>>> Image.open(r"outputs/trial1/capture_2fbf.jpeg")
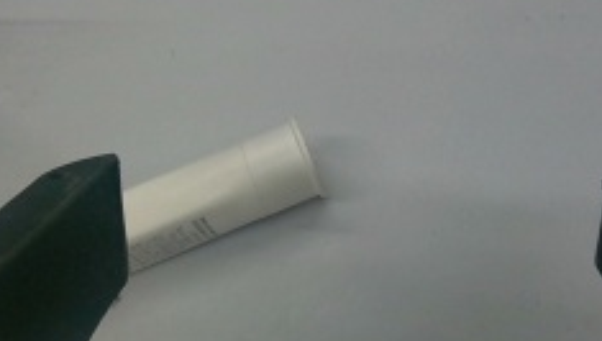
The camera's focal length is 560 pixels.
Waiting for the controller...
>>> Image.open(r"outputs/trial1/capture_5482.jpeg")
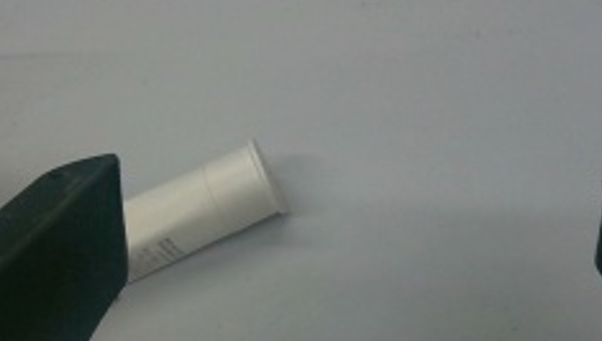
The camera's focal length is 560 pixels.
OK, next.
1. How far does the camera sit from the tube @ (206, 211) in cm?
17.4 centimeters
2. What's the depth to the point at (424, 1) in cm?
23.3 centimeters
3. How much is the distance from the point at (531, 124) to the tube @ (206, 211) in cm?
11.2 centimeters
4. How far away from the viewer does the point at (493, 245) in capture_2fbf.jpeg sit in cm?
16.1 centimeters
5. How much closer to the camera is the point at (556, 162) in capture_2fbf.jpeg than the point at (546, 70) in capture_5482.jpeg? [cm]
2.8 centimeters
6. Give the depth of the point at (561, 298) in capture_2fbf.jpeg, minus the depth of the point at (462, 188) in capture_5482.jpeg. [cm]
-3.1 centimeters
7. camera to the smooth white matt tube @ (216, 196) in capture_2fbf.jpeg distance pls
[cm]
16.4 centimeters
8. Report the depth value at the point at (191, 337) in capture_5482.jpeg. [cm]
17.4 centimeters
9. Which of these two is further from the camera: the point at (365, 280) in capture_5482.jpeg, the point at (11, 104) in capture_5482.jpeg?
The point at (11, 104) in capture_5482.jpeg
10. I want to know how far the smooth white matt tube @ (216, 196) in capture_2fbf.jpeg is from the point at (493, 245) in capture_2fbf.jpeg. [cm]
8.1 centimeters
